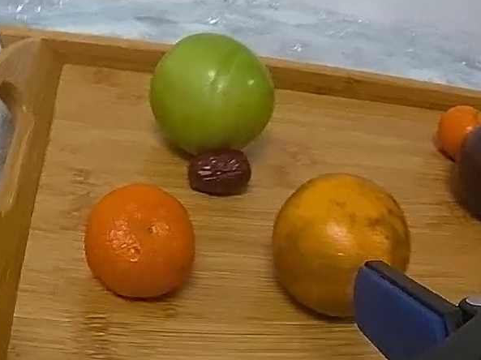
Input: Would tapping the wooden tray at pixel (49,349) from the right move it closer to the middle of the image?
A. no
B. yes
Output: A.
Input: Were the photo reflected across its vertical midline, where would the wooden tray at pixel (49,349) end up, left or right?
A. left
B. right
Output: B.
